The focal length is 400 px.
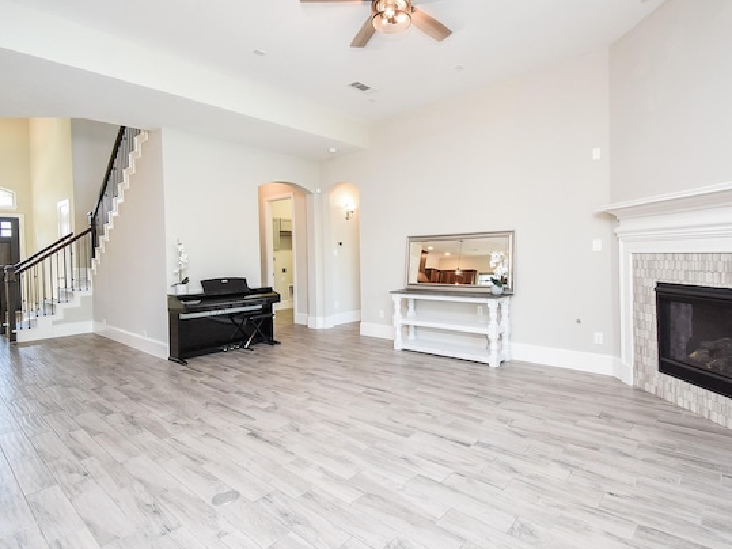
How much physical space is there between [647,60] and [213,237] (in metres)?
5.22

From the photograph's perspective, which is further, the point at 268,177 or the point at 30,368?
the point at 268,177

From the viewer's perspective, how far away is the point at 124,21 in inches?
133

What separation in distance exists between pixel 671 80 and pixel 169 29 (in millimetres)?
4244

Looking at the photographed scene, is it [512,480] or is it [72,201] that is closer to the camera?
[512,480]

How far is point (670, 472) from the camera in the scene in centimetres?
223

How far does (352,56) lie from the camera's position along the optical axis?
13.0 ft

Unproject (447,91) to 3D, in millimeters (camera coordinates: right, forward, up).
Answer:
(1019, 4887, 2271)

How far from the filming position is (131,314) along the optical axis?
231 inches

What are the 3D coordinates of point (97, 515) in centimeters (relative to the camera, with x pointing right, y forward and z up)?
(-132, 200, -118)

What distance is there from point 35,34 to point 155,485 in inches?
139

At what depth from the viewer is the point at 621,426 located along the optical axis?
2842mm

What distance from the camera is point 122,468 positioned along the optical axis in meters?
2.45

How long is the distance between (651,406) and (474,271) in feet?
7.54

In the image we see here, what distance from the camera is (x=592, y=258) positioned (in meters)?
4.08

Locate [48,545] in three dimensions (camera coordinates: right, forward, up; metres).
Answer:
(-1.40, 1.80, -1.19)

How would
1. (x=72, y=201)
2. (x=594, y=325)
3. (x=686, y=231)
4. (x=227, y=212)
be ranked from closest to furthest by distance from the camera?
(x=686, y=231), (x=594, y=325), (x=227, y=212), (x=72, y=201)

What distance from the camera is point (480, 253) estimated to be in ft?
16.2

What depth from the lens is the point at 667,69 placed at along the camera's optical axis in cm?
316

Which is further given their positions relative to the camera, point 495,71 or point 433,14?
point 495,71

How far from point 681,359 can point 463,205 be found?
280 cm

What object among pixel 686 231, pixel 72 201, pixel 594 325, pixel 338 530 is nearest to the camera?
pixel 338 530

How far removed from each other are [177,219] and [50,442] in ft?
9.82
